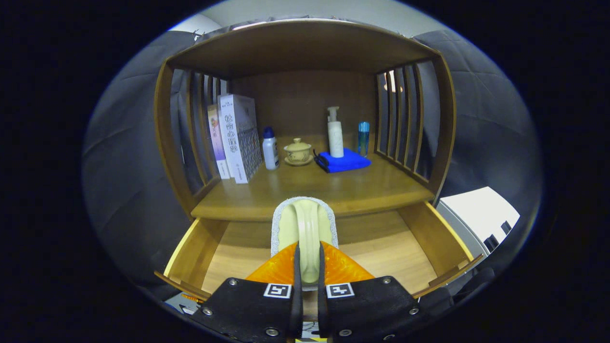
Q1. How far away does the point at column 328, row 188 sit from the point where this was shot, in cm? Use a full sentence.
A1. Along the camera's viewing axis, the point at column 328, row 188 is 33.8 cm out.

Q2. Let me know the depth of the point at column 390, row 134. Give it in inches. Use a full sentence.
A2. The point at column 390, row 134 has a depth from the camera of 17.2 in.

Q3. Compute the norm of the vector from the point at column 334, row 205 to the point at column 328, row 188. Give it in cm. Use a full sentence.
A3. Measured point to point, the point at column 334, row 205 and the point at column 328, row 188 are 6.5 cm apart.

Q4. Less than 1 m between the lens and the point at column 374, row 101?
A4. Yes

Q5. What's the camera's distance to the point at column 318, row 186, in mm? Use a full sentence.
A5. Along the camera's viewing axis, the point at column 318, row 186 is 351 mm out.

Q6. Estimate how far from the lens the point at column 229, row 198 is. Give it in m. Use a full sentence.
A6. The estimated depth of the point at column 229, row 198 from the camera is 0.314 m.

